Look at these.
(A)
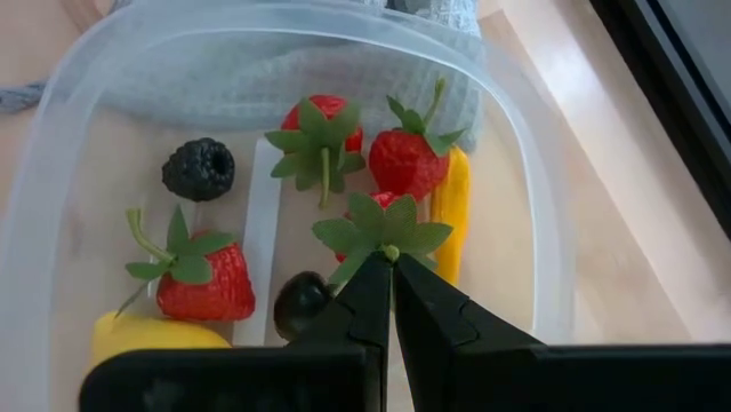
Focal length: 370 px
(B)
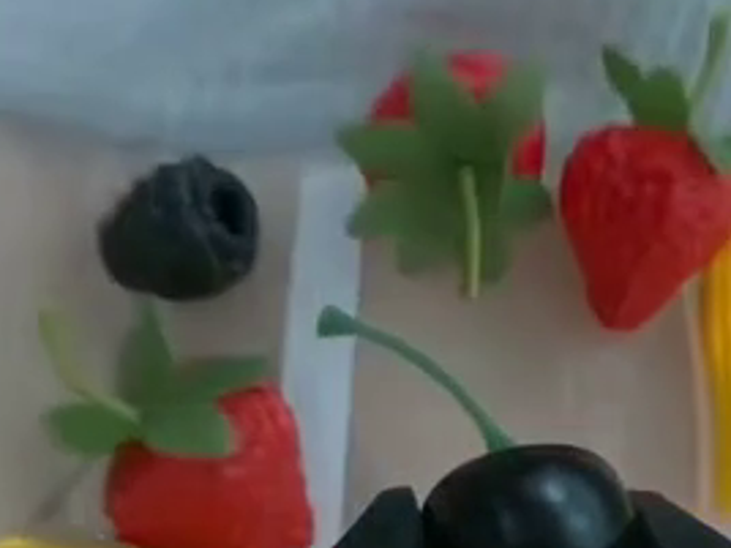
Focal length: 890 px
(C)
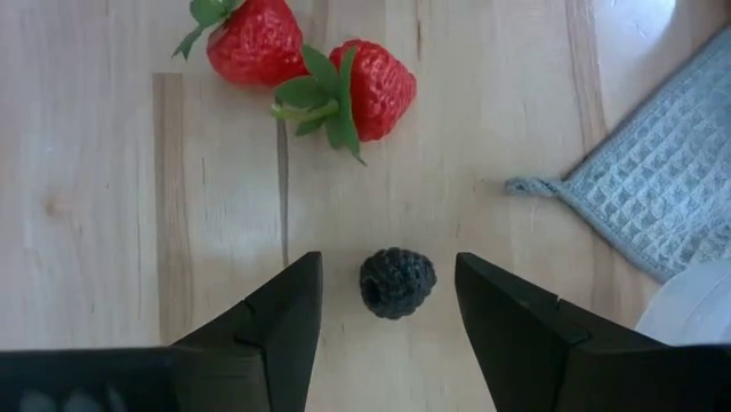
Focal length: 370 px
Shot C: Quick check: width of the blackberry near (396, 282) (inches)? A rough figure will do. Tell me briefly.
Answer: Roughly 1 inch.
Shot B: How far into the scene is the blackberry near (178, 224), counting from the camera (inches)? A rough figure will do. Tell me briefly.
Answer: Estimated at 6 inches.
